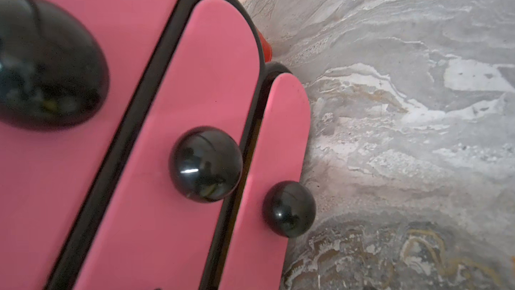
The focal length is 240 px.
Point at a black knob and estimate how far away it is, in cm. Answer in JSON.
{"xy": [207, 162], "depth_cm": 9.4}
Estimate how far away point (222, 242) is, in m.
0.121
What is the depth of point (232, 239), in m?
0.121
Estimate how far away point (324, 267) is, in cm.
15.0
